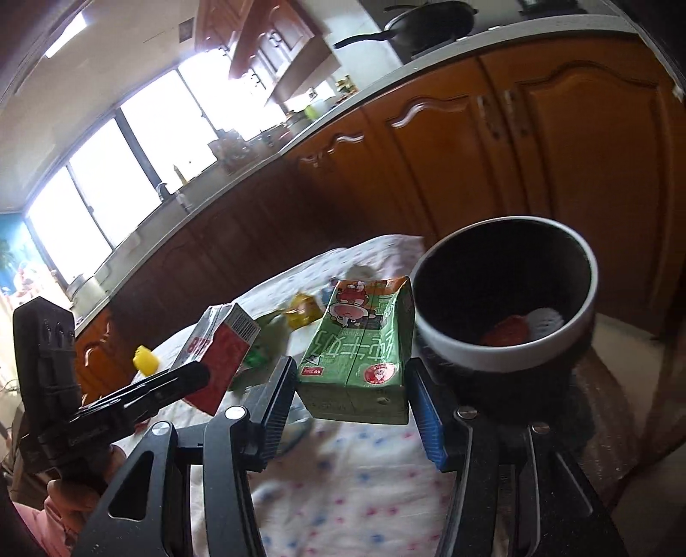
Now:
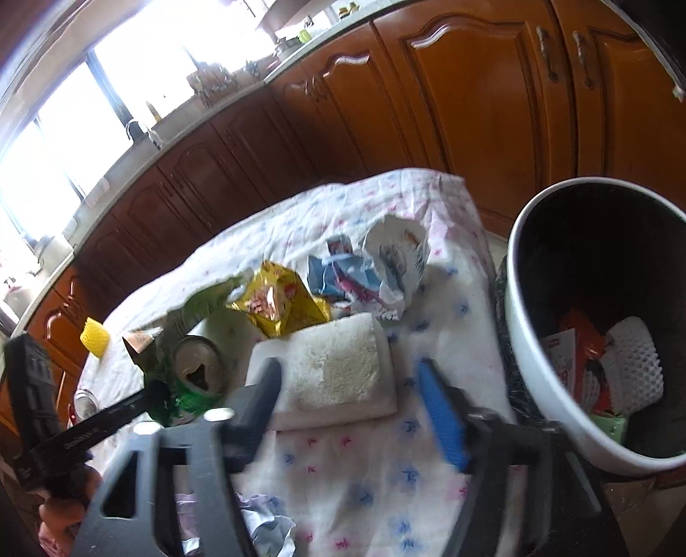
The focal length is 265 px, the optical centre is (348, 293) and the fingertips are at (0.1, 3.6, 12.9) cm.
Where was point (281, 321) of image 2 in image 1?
[307, 317]
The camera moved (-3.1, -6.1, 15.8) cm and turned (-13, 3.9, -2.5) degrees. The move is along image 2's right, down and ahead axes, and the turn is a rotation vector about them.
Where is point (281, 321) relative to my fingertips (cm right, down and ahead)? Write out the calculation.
Match in image 1: (307, 317)
Lens distortion: small
Without the rotation = (307, 317) rotated by (13, -3.9, 2.5) degrees = (288, 254)
Parallax in y = 254 − 321 = -67 px
Pixels from centre = 254 − 293 = -39 px
Depth = (focal length × move down − pixels from centre × move ahead) / parallax = (265 × (-6.1) − (-39) × 15.8) / (-67) = (-1616.5 − (-616.2)) / (-67) = -1000.3 / (-67) = 14.9 cm
Right of the camera = (x − centre x) × depth / focal length = (281 − 348) × 14.9 / 265 = -3.8 cm
Down from the camera = (y − centre y) × depth / focal length = (321 − 293) × 14.9 / 265 = 1.6 cm
From the fingertips = (right, down, depth) − fingertips = (-3.8, 1.6, 14.9) − (0.1, 3.6, 12.9) = (-3.9, -2.0, 2.0) cm
If I closed now, would that point be between the fingertips? no
